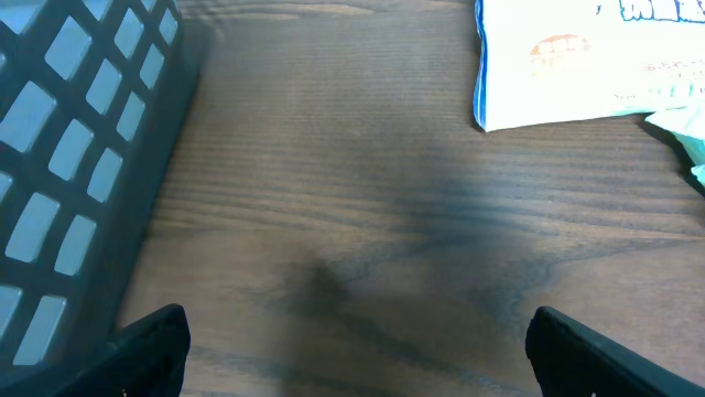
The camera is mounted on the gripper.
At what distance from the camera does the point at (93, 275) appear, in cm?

16.9

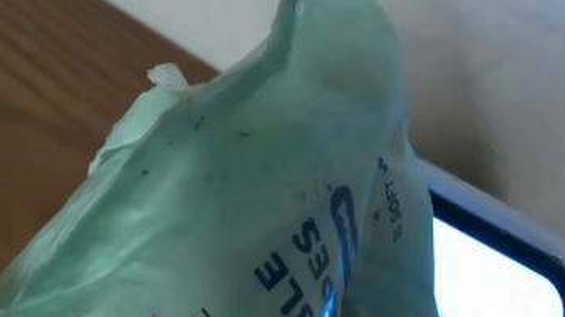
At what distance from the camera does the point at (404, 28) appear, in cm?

18.2

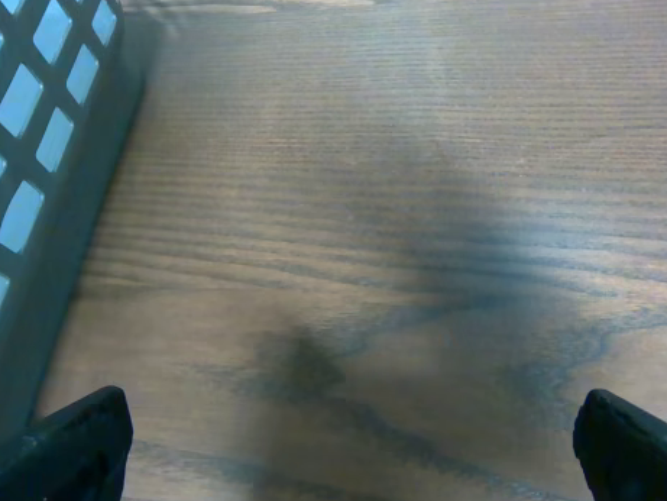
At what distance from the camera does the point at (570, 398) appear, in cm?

16.3

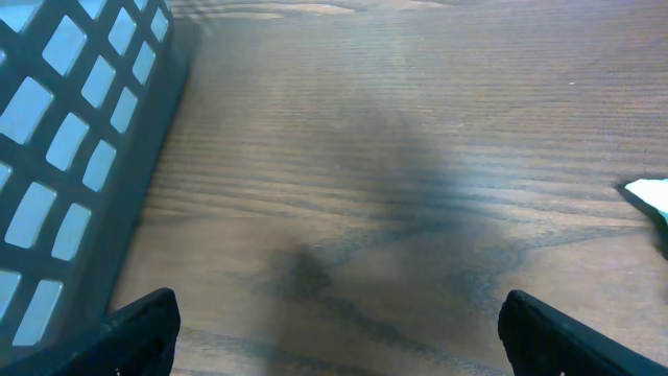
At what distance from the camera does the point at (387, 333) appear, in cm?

16.5

